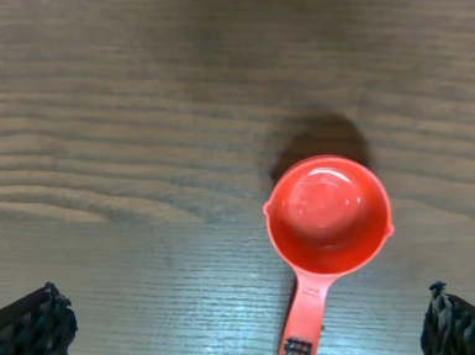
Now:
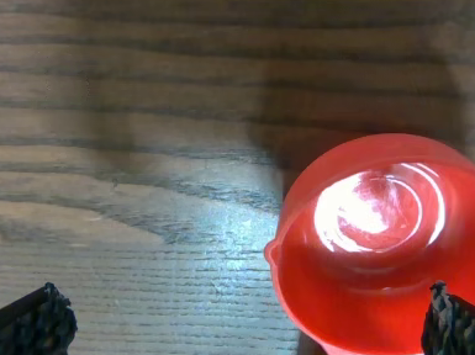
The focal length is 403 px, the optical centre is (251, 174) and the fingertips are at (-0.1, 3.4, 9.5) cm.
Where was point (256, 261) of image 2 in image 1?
[257, 235]
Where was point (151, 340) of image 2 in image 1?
[191, 289]
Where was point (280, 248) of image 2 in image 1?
[271, 207]
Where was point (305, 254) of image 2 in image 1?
[283, 218]
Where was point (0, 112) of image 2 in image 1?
[123, 145]
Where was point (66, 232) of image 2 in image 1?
[148, 215]
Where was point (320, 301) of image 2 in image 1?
[292, 247]
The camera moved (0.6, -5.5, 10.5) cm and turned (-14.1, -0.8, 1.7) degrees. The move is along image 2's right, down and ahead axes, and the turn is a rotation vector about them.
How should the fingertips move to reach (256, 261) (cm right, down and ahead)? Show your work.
Match in image 1: (257, 235)
Lens distortion: small
Without the rotation = (257, 235) rotated by (14.1, 0.8, -1.7) degrees = (263, 135)
Shift in y = 135 - 261 = -126 px
Pixels from centre = 135 - 174 = -39 px
Depth = (focal length * move down - pixels from centre * move ahead) / shift = (403 * (-5.5) - (-39) * 10.5) / (-126) = (-2216.5 - (-409.5)) / (-126) = -1807 / (-126) = 14.3 cm
Right of the camera = (x - centre x) * depth / focal length = (256 - 251) * 14.3 / 403 = 0.2 cm
Down from the camera = (y - centre y) * depth / focal length = (261 - 174) * 14.3 / 403 = 3.1 cm
From the fingertips = (right, down, depth) - fingertips = (0.2, 3.1, 14.3) - (-0.1, 3.4, 9.5) = (0.3, -0.3, 4.8) cm
Between the fingers? no
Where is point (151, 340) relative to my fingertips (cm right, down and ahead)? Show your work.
Match in image 1: (191, 289)
Lens distortion: small
Without the rotation = (191, 289) rotated by (14.1, 0.8, -1.7) degrees = (201, 188)
Shift in y = 188 - 340 = -152 px
Pixels from centre = 188 - 174 = 14 px
Depth = (focal length * move down - pixels from centre * move ahead) / shift = (403 * (-5.5) - 14 * 10.5) / (-152) = (-2216.5 - 147) / (-152) = -2363.5 / (-152) = 15.5 cm
Right of the camera = (x - centre x) * depth / focal length = (151 - 251) * 15.5 / 403 = -3.8 cm
Down from the camera = (y - centre y) * depth / focal length = (340 - 174) * 15.5 / 403 = 6.4 cm
From the fingertips = (right, down, depth) - fingertips = (-3.8, 6.4, 15.5) - (-0.1, 3.4, 9.5) = (-3.7, 3.0, 6.0) cm
Between the fingers? no
